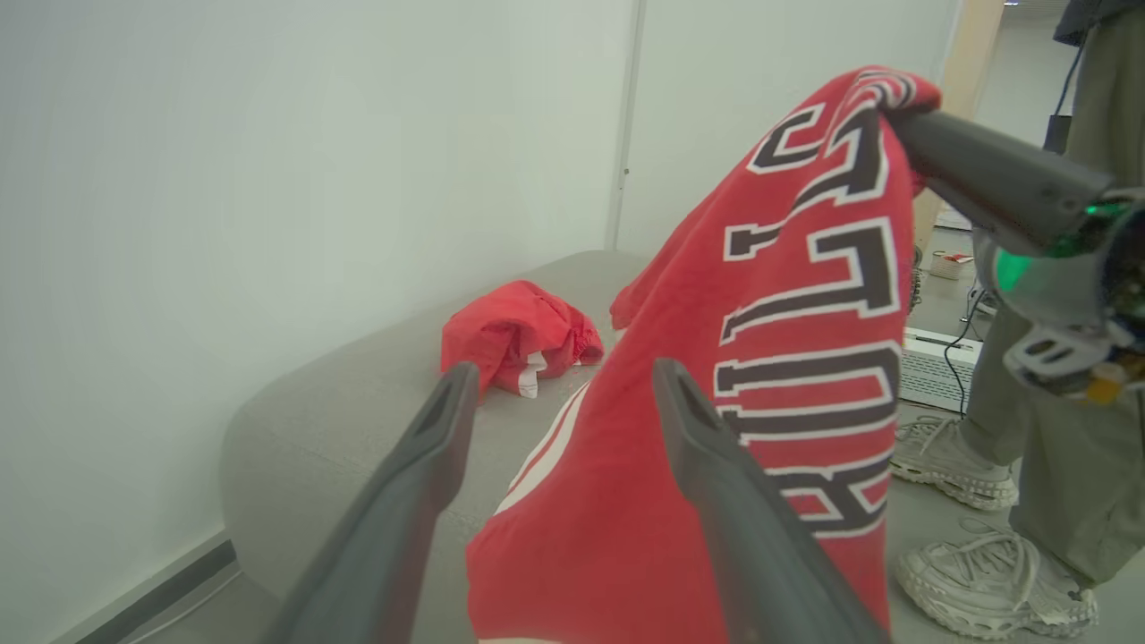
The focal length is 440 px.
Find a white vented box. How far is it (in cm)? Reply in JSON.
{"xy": [928, 378], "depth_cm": 116.2}
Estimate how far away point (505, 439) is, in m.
0.42
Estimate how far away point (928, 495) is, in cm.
88.7
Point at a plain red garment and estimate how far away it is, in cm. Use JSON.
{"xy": [519, 332], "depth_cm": 45.6}
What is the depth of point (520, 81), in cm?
101.4
